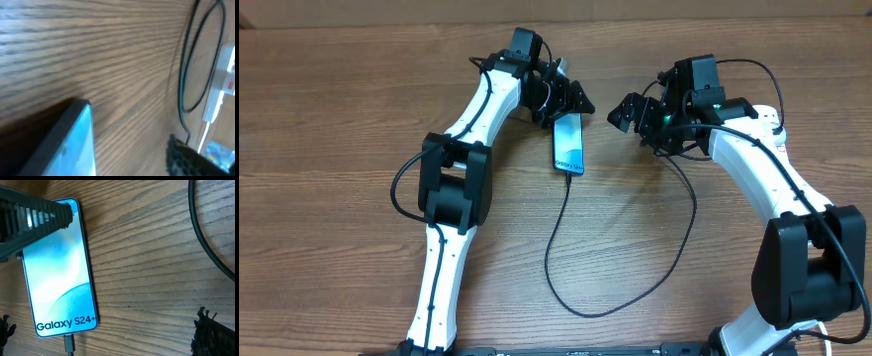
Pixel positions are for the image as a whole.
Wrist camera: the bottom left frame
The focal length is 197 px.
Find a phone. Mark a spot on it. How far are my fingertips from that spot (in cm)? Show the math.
Where the fingertips would meet: at (101, 326), depth ≈ 9.5 cm
Phone: at (59, 283), depth ≈ 23.6 cm
Forward = object depth − fingertip depth = 23.6 − 9.5 = 14.1 cm
Right of the fingertips ≈ -5.2 cm
Down from the fingertips ≈ -0.1 cm
Straight-line distance = √(forward² + right² + down²) = √(14.1² + (-5.2)² + (-0.1)²) = 15.0 cm
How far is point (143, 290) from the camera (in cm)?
20.3
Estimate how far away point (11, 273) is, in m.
0.333
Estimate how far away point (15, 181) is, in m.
0.301
